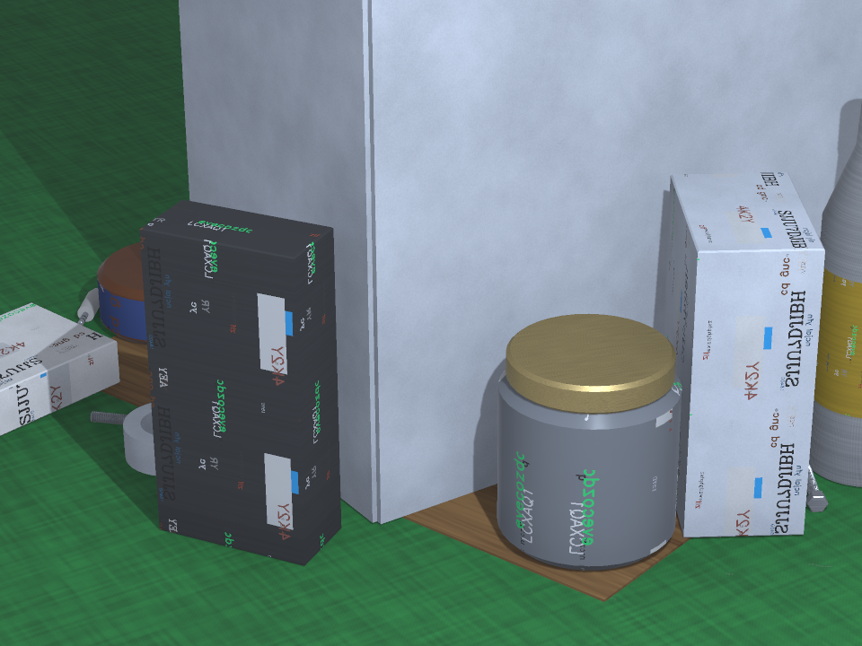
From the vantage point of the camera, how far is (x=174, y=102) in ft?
5.584

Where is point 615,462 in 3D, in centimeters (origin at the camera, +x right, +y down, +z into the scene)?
(8.7, 6.6, 108.0)

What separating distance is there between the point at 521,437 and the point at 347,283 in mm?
114

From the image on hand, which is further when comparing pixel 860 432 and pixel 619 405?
pixel 860 432

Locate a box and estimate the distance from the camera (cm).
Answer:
(743, 350), 109.3 cm

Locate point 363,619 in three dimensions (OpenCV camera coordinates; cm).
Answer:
(-3.2, 14.0, 107.6)

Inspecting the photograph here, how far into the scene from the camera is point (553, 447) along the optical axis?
108.0cm

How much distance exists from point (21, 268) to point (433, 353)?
0.404 meters

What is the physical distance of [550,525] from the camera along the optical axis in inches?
43.27

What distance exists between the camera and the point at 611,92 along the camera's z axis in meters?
1.134

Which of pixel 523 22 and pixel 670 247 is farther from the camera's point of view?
pixel 670 247

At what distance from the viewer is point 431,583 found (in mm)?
1104

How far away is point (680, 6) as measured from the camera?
3.736 feet

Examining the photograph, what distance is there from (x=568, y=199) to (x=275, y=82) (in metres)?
0.157

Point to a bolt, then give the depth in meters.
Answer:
(814, 494), 1.160 meters

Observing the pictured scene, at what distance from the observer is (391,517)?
3.786ft

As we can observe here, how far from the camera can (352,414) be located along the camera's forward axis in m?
1.142

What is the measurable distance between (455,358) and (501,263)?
5.3cm

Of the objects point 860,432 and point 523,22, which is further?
point 860,432
